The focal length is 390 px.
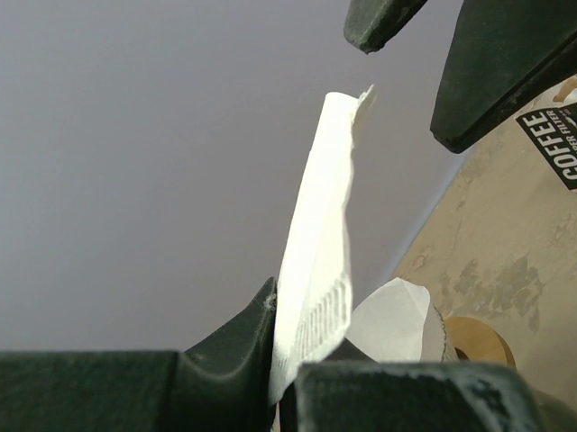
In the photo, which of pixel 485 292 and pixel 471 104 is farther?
pixel 485 292

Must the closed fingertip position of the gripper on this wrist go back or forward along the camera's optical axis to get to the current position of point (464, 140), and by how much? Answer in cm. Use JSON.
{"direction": "back", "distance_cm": 4.4}

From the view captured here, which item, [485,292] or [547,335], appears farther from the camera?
[485,292]

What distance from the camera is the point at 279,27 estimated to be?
69.0cm

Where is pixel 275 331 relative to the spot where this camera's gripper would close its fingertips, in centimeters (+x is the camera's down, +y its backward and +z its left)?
(0.3, 5.0, 0.3)

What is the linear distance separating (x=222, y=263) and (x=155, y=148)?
0.755ft

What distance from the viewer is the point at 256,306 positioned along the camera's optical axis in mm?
117

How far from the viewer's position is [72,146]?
1.926 feet

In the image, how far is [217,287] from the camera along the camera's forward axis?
0.71 meters

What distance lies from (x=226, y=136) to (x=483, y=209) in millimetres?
457

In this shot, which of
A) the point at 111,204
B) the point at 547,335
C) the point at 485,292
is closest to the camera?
the point at 547,335

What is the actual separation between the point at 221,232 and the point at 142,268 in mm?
144

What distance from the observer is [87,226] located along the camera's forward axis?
61.5 centimetres

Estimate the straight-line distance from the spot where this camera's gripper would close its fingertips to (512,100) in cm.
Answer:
9.6

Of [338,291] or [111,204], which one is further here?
[111,204]

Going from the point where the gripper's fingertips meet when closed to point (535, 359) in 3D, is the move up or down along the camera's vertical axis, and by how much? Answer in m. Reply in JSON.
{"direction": "down", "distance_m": 0.130}

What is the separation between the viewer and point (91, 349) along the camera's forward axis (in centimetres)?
64.9

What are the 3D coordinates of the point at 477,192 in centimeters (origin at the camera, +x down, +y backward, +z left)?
(-4.3, -68.0, -34.0)

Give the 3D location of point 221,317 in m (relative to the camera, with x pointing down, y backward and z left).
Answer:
(0.187, -0.718, 0.123)

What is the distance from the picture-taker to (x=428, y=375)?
3.3 cm

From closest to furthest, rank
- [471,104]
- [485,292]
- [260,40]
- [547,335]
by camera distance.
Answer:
1. [471,104]
2. [547,335]
3. [485,292]
4. [260,40]

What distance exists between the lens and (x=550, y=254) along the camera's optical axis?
0.47m

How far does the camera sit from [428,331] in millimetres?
259

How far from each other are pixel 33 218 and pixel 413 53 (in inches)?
29.37

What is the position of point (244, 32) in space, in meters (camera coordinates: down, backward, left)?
(-0.314, -0.667, 0.074)

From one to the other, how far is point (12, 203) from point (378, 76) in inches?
26.14

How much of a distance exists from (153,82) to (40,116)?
0.546 ft
